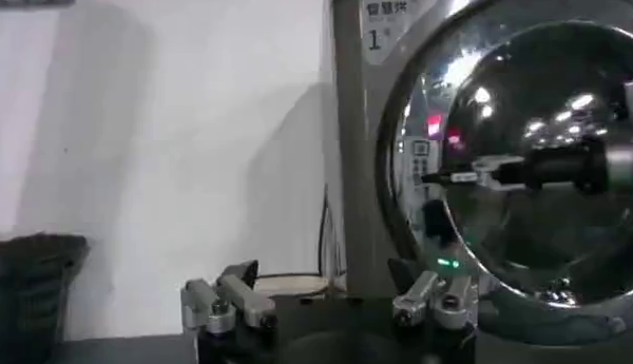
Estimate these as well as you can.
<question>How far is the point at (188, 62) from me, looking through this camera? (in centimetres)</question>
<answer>148.6</answer>
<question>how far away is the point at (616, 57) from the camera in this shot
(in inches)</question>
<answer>22.6</answer>
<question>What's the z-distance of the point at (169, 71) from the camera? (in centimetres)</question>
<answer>148.4</answer>
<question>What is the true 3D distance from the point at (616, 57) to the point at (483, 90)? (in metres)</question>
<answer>0.227</answer>
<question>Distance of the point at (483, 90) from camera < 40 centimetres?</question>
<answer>No.</answer>
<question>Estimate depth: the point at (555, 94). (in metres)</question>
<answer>0.582</answer>
